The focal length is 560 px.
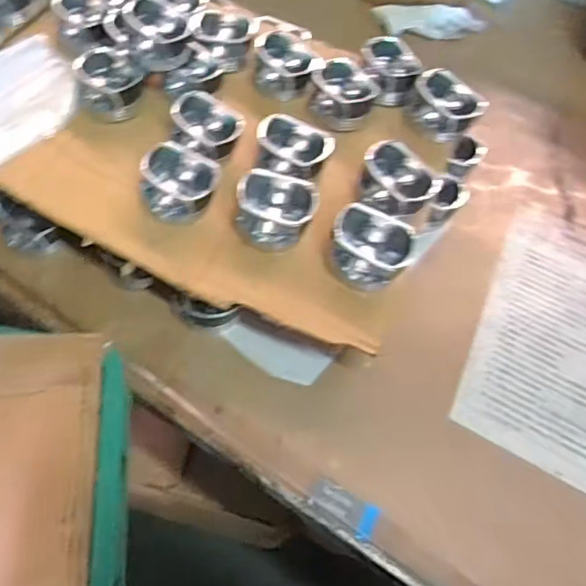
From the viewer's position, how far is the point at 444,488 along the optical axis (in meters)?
0.547

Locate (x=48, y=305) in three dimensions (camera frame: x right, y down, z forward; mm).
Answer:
(-256, 12, 567)

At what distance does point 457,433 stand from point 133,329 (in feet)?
1.056

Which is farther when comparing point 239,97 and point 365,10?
point 365,10

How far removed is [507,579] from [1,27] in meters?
0.764

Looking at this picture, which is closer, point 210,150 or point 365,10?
point 210,150

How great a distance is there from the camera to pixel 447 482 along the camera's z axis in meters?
0.548

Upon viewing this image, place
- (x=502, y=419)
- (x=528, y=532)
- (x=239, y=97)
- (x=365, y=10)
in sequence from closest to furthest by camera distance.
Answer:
(x=528, y=532) → (x=502, y=419) → (x=239, y=97) → (x=365, y=10)

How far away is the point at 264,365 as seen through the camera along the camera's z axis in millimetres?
583

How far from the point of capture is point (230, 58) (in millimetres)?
645

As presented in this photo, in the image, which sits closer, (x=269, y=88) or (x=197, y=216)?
(x=197, y=216)

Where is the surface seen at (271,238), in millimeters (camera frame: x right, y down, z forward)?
(-24, -55, 543)

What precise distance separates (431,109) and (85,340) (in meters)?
0.441

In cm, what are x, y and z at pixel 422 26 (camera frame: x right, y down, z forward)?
(18.7, -39.0, 79.3)

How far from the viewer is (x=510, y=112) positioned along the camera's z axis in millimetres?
725

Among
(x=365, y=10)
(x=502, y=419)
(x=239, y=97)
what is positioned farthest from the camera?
(x=365, y=10)

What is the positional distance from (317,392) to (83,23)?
50.1 cm

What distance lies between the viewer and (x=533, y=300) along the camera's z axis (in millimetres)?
658

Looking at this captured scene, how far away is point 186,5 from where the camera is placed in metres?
0.659

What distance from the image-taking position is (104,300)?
573 mm

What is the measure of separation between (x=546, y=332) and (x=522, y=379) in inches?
2.65

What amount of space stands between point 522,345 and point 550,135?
0.933ft

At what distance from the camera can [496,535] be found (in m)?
0.537
